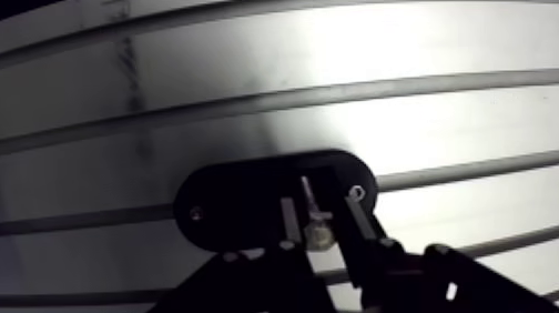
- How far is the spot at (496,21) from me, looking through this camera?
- Looks like 21.2 centimeters.
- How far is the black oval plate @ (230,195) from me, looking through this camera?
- Looks like 20.9 centimeters.
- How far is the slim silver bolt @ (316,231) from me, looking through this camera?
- Looks like 17.2 centimeters.
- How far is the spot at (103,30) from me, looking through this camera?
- Looks like 20.9 centimeters.
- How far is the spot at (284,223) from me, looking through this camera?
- Looks like 15.7 centimeters.
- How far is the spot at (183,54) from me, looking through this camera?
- Looks like 20.8 centimeters.
